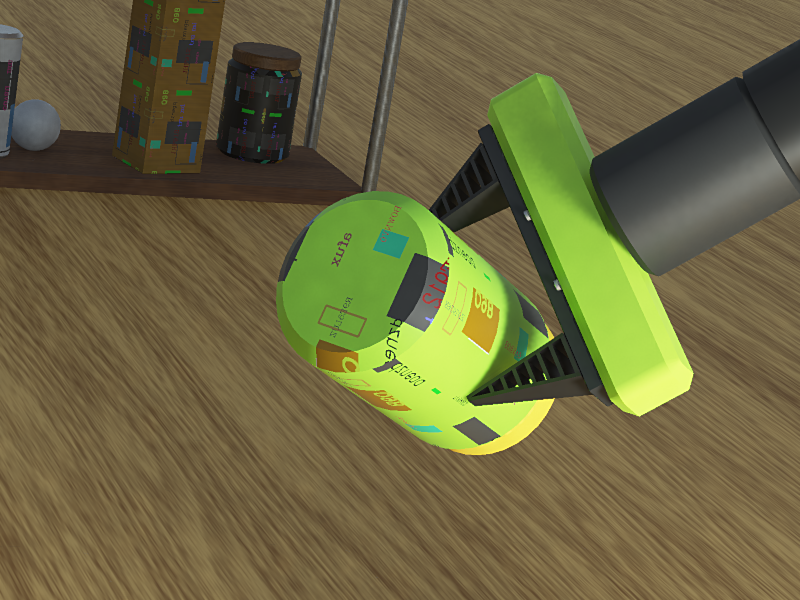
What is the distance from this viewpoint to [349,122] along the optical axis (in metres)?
2.94

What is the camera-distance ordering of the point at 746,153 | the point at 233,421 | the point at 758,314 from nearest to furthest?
the point at 746,153 < the point at 233,421 < the point at 758,314

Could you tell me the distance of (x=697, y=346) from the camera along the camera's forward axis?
2.26 m

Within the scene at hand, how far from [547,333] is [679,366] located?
0.317ft

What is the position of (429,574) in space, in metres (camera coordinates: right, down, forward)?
(0.021, 0.191, 1.622)

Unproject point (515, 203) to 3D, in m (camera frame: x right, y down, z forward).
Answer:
(0.046, -0.038, 0.920)

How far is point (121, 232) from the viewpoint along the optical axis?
90.57 inches

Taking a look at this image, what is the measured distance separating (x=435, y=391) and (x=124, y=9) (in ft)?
8.49

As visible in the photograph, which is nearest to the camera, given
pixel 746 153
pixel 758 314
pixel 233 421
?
pixel 746 153

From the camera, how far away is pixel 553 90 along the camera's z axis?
36.67 inches

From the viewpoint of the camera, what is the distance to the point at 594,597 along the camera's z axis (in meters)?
1.63

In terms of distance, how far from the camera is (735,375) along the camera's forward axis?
2.19 m

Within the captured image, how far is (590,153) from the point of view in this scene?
92.7cm

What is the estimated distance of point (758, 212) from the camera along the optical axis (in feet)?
2.90

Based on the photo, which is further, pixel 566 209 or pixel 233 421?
pixel 233 421

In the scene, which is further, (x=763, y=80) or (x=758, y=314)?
(x=758, y=314)

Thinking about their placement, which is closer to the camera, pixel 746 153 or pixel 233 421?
pixel 746 153

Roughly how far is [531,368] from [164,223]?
4.904 ft

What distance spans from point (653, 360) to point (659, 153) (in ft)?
0.26

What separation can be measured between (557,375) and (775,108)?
0.13 metres

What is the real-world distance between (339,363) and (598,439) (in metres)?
1.10

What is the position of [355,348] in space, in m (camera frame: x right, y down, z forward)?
(-0.017, 0.018, 0.866)

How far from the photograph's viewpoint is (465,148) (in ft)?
9.55
